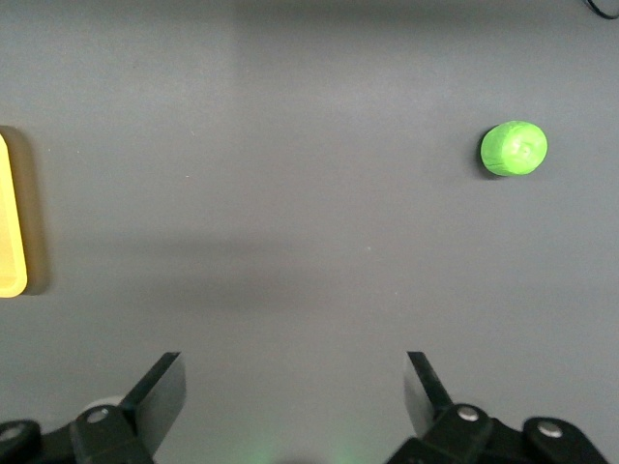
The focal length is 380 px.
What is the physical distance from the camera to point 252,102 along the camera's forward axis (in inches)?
20.67

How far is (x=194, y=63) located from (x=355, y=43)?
0.728ft

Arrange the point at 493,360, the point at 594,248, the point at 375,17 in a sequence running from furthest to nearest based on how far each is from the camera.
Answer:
the point at 493,360
the point at 594,248
the point at 375,17

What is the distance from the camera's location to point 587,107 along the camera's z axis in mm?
517

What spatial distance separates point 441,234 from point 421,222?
3.7 cm

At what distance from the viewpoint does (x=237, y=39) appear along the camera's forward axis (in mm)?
505

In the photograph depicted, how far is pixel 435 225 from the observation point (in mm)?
564

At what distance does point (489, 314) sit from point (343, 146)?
1.167 ft

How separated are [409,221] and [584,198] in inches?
10.21

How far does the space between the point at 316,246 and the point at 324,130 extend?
0.570ft

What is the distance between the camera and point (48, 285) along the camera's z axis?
0.601 meters

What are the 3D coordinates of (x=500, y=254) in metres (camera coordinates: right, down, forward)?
(0.290, 0.033, 0.573)

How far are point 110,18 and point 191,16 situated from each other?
0.111 m

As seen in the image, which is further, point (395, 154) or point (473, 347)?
point (473, 347)

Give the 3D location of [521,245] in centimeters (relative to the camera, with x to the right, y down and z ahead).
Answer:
(32.1, 1.8, 56.8)

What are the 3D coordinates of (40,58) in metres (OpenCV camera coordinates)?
(-0.378, -0.244, 0.516)

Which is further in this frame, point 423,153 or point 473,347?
point 473,347

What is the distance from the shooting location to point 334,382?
0.635 m

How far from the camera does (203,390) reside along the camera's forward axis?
0.644 metres

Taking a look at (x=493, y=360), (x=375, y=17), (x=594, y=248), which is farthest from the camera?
(x=493, y=360)

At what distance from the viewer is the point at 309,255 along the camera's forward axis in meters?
0.580

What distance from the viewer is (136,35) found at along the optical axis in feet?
1.661

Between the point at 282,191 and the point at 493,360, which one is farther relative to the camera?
the point at 493,360
